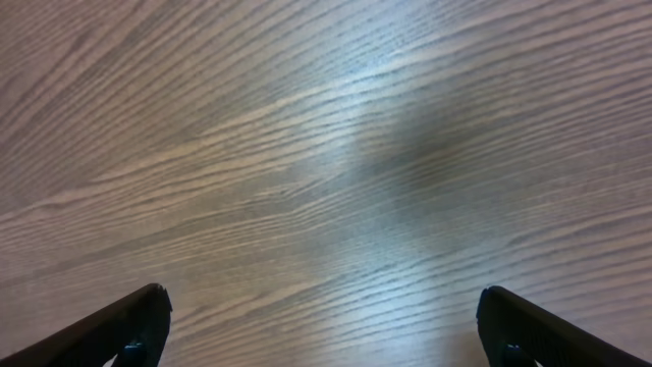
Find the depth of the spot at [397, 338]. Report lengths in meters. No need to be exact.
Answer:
roughly 0.31 m
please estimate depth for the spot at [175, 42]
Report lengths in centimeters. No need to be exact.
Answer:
roughly 28 cm
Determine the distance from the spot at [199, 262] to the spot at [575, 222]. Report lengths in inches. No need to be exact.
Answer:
roughly 13 in
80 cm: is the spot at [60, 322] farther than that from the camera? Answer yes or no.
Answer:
no
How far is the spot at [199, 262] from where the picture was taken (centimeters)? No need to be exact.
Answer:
roughly 34 cm
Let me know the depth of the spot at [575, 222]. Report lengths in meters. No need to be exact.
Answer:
roughly 0.25 m
